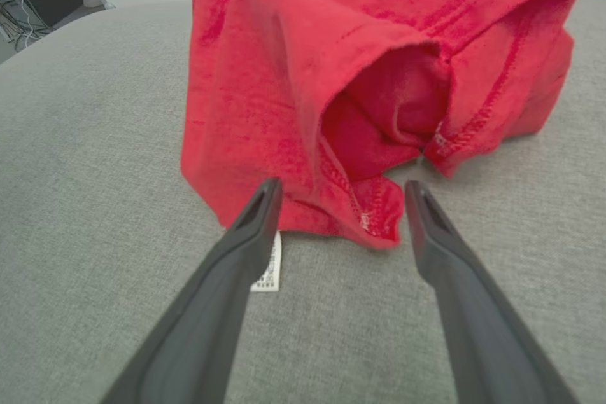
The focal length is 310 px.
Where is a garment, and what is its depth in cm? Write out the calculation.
Location: (380, 219)
Edges: (187, 97), (557, 97)
Apparent size = 557 - 187 = 370 px
True size ≈ 17.8 cm
Depth = focal length · true size / apparent size = 310 · 17.8 / 370 = 14.9 cm
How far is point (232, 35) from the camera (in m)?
0.130
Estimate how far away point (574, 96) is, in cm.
18.2
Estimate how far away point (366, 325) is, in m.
0.126
